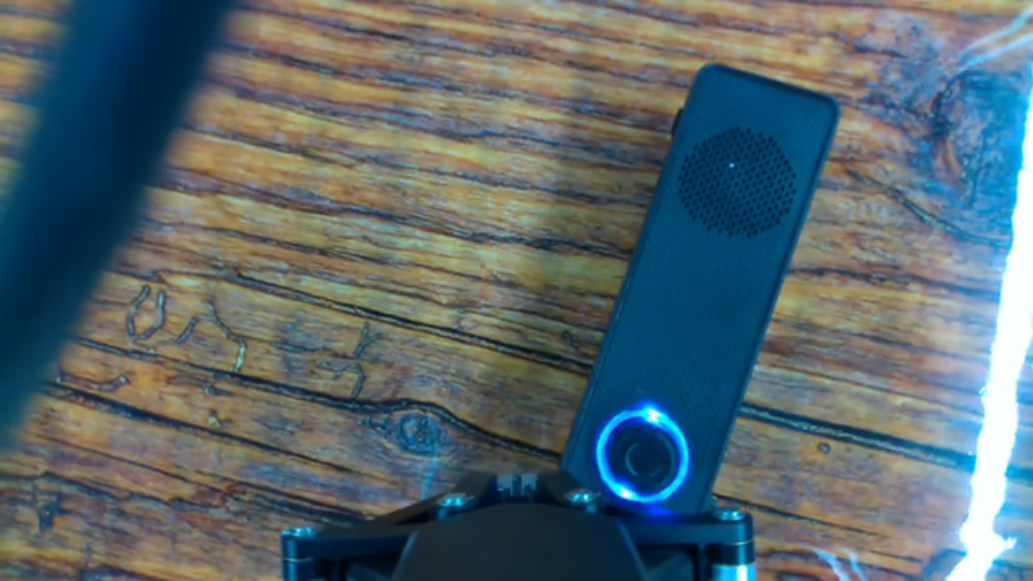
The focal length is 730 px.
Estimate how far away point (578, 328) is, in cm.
34.8
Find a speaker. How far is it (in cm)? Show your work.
Position in the image: (754, 126)
Edge pixels: (629, 269), (770, 316)
Size in pixels = √((770 − 629)² + (316 − 269)²) = 149 px
Real size ≈ 5.8 cm
Distance from the camera = focal length × real size / size in pixels = 730 × 5.8 / 149 = 28.4 cm
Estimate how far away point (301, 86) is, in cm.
35.0
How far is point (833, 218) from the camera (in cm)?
34.8
